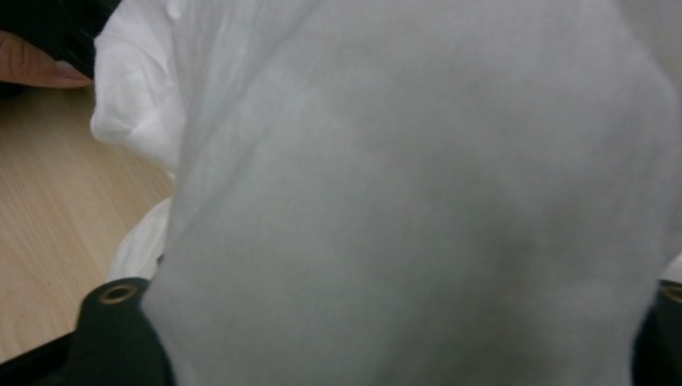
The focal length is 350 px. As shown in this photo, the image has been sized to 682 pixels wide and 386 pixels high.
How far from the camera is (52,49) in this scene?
14.5cm

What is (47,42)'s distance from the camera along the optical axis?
14.4 centimetres

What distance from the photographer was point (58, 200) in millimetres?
173

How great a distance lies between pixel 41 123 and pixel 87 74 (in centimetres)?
7.4

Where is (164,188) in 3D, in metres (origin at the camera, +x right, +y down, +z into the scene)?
(-0.087, -0.002, 0.173)

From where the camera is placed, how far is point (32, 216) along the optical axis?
171 mm

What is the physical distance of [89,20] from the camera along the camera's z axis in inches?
5.18

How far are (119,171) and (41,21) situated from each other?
0.070 meters

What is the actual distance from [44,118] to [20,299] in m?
0.102

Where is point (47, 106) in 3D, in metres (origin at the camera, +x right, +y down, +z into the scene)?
(-0.168, -0.049, 0.198)

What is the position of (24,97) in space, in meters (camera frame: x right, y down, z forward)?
(-0.184, -0.056, 0.202)

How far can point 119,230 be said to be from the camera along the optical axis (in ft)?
0.543

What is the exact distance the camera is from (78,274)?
0.158 m

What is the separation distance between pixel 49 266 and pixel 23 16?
106 mm

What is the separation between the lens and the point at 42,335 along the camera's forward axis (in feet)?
0.486

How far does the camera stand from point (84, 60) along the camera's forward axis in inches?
5.68

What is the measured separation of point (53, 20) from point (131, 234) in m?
0.093
